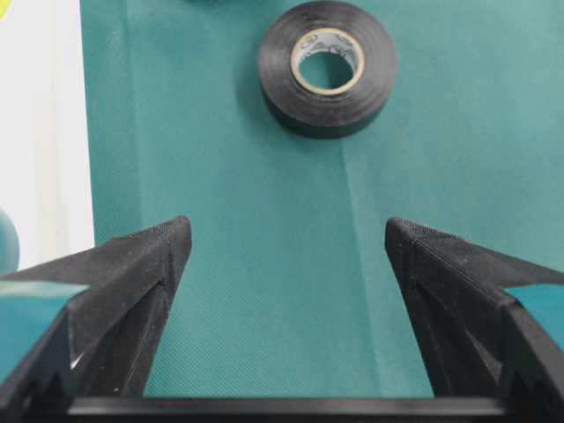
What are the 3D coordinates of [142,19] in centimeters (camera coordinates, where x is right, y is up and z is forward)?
(-7.3, 10.4, 31.2)

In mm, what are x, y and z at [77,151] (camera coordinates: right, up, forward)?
(-86, 25, 247)

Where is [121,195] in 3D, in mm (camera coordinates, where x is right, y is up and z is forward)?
(-77, 6, 286)

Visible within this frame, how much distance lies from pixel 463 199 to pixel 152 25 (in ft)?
0.63

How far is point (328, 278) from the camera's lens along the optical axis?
274mm

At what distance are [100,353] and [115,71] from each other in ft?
0.71

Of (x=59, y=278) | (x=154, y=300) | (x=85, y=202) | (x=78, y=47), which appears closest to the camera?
(x=59, y=278)

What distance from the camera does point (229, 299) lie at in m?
0.27

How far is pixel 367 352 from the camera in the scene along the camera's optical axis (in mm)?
264

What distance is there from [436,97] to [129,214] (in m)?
0.17

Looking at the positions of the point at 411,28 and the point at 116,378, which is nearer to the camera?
the point at 116,378

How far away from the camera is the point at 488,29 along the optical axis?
12.13 inches

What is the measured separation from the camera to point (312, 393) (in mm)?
260

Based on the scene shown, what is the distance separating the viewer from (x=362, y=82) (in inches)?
11.07

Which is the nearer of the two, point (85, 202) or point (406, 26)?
point (85, 202)

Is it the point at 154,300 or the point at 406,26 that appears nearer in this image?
the point at 154,300

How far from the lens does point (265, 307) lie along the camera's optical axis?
27.0cm

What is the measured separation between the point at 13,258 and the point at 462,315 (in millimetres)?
218

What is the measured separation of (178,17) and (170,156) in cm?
8.2

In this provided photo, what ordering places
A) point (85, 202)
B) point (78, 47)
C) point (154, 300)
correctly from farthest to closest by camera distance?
1. point (78, 47)
2. point (85, 202)
3. point (154, 300)

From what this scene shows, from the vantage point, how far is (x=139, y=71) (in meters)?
0.30

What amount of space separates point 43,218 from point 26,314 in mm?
207

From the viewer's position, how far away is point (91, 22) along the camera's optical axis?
1.021 ft
